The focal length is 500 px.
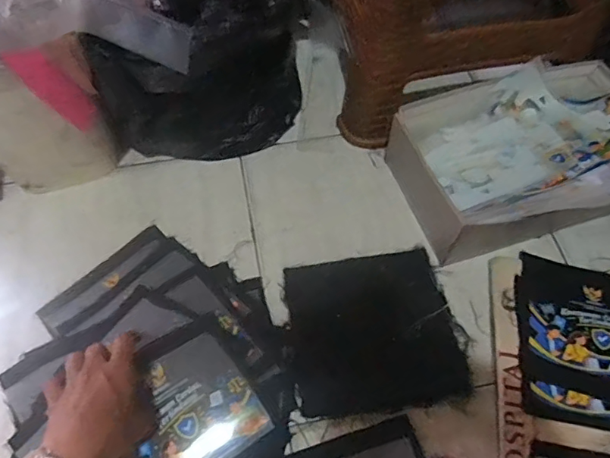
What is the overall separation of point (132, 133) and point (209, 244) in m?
0.174

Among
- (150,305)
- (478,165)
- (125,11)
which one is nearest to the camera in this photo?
(125,11)

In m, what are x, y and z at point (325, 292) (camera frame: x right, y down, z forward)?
(0.025, 0.078, 0.621)

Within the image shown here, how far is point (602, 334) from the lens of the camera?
570mm

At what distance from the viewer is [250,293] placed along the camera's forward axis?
613mm

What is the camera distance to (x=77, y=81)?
55.4cm

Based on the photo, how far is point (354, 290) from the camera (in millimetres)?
622

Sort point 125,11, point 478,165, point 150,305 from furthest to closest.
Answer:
1. point 478,165
2. point 150,305
3. point 125,11

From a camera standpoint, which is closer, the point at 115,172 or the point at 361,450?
the point at 361,450

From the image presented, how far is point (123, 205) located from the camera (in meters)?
0.674

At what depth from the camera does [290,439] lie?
0.534 meters

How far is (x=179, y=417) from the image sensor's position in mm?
518

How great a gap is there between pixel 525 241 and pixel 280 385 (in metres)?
0.366

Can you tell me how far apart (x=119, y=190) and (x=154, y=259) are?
0.123 meters

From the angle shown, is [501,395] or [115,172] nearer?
[501,395]

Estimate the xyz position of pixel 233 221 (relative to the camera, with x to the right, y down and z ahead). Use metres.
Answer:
(-0.096, -0.010, 0.667)

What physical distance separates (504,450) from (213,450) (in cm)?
29.9

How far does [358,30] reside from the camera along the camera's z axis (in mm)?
691

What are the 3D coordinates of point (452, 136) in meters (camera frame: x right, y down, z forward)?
(0.201, -0.127, 0.685)

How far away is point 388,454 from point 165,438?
230 mm

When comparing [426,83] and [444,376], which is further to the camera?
[426,83]

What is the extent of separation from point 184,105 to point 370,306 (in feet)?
1.124

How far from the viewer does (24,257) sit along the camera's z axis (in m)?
0.633
